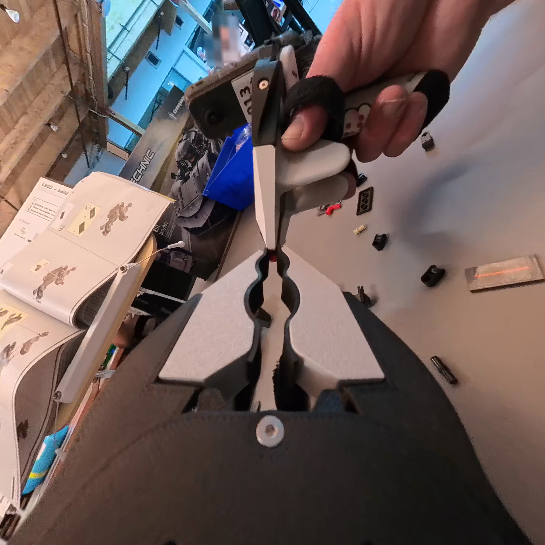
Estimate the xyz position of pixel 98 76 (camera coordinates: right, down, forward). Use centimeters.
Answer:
(-371.8, -418.3, 487.3)

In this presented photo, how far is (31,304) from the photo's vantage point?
341 mm

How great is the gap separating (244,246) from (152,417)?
0.439 metres

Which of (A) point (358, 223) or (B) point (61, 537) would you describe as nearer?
(B) point (61, 537)

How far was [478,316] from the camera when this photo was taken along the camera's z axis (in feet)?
0.459

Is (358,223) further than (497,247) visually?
Yes

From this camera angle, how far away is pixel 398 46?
0.441 feet

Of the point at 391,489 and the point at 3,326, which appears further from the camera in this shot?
the point at 3,326

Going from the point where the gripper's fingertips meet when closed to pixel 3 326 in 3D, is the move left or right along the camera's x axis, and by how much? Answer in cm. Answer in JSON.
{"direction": "left", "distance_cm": 38.6}

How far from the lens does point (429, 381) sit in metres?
0.062

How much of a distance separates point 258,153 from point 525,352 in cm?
18.4

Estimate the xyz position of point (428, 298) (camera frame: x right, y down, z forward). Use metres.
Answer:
(0.113, 0.019, 0.166)

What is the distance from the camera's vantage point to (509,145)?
0.540ft

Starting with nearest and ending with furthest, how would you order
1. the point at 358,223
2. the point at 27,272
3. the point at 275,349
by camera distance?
1. the point at 358,223
2. the point at 275,349
3. the point at 27,272

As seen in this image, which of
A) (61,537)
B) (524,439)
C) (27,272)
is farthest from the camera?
(27,272)

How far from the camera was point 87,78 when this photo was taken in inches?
193.54

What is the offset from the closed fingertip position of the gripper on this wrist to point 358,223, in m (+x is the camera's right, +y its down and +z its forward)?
(0.094, -0.039, 0.099)

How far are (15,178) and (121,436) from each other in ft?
23.430

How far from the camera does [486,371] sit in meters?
0.128

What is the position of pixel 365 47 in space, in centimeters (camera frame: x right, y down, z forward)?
(5.4, -13.1, 13.3)

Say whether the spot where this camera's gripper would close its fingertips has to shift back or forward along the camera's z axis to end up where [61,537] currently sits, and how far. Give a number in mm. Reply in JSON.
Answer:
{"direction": "back", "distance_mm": 115}

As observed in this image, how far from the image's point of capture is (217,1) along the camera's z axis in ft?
15.483

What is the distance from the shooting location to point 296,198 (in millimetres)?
171

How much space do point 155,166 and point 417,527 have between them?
61.3 cm

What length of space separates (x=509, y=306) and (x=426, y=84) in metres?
0.146

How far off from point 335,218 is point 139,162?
1.469ft

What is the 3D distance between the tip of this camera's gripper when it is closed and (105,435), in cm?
11.9
